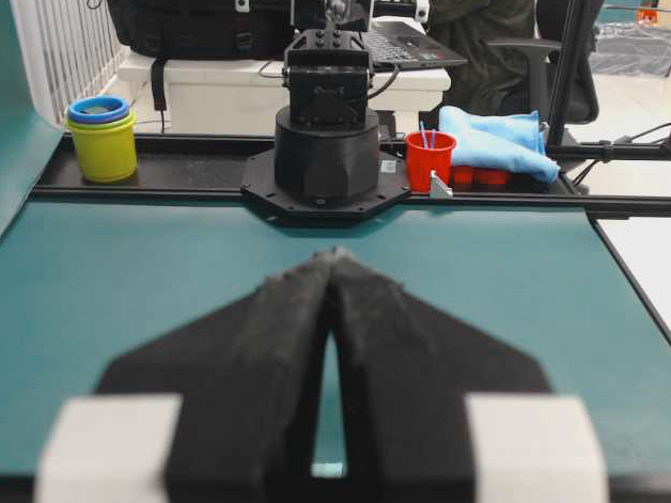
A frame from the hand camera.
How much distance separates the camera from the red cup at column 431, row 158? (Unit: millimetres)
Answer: 759 millimeters.
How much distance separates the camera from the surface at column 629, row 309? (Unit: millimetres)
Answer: 603 millimeters.
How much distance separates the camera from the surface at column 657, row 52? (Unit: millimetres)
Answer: 3699 millimeters.
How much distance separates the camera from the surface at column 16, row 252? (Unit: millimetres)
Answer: 652 millimeters.
